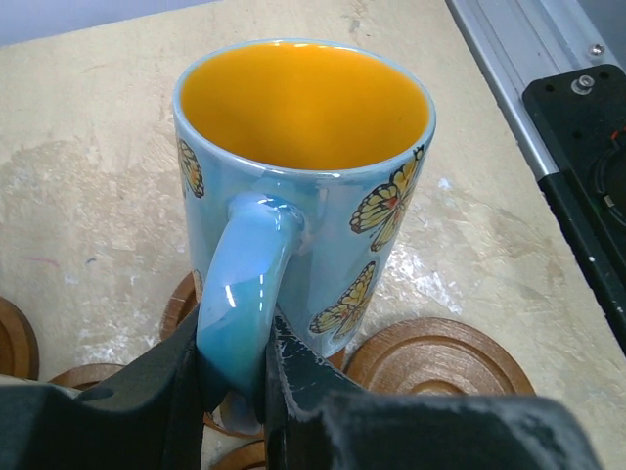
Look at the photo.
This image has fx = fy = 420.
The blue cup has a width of 7.2 cm.
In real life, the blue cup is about 12.7 cm long.
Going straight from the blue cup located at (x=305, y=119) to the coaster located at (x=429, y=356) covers 15.4 cm.
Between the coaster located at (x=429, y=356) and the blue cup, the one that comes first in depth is the blue cup.
